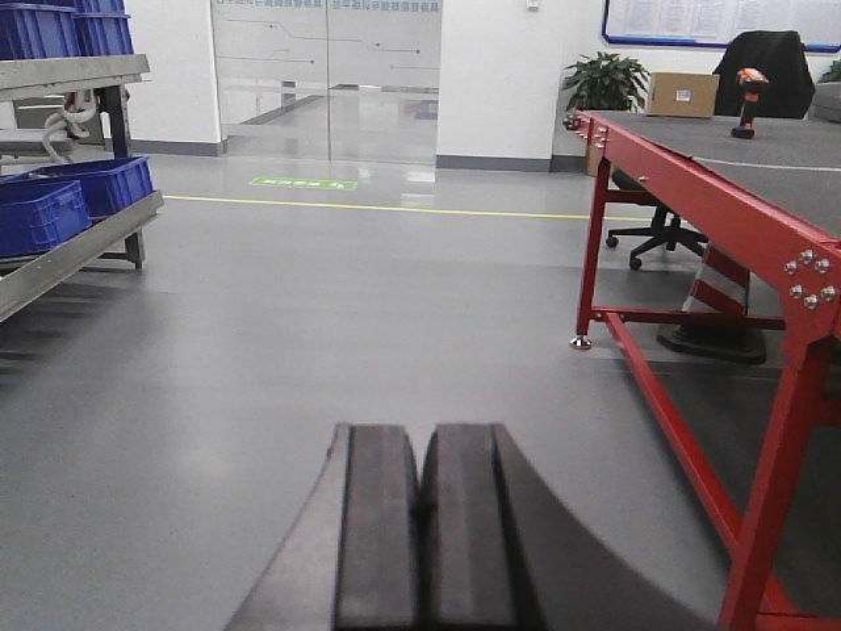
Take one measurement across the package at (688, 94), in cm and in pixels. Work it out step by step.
Physical span ~ 22.9 cm
Opposite edges: (649, 93), (714, 96)
Span in pixels = sqrt((714 - 649)**2 + (96 - 93)**2) = 65 px
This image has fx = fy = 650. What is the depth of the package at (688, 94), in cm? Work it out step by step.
Depth = focal length * physical span / span in pixels = 650 * 22.9 / 65 = 229.0 cm
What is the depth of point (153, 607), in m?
1.206
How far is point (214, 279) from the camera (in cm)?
277.0
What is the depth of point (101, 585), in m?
1.250
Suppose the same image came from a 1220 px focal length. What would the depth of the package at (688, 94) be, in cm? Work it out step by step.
Depth = focal length * physical span / span in pixels = 1220 * 22.9 / 65 = 429.8 cm
